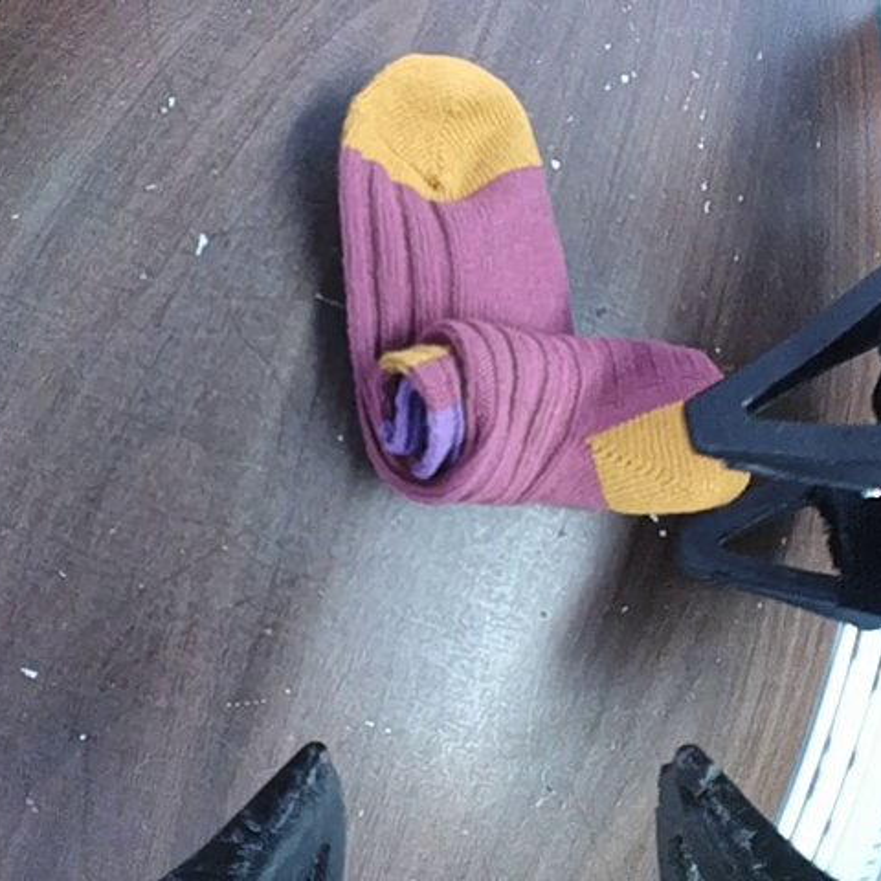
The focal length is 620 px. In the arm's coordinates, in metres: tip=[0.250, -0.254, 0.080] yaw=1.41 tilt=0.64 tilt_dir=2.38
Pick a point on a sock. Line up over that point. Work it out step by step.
Sock: pixel (489, 404)
Where the gripper would land: (395, 674)
Gap right in the image ≈ 0.012 m
Gap up in the image ≈ 0.069 m
Image right, in the arm's axes = (cos(yaw), sin(yaw)) = (cos(1.41), sin(1.41)) = (0.160, 0.987)
Image up, in the arm's axes = (-sin(yaw), cos(yaw)) = (-0.987, 0.160)
Move = gap right × image right + gap up × image up = 0.012 × (0.160, 0.987) + 0.069 × (-0.987, 0.160) = (-0.066, 0.023) m
Goal = tip + move = (0.250, -0.254) + (-0.066, 0.023) = (0.184, -0.231) m
Distance to move = √((-0.066)² + 0.023²) = 0.070 m
Lined up already (within 0.02 m)? 0.070 ≥ 0.02, so no
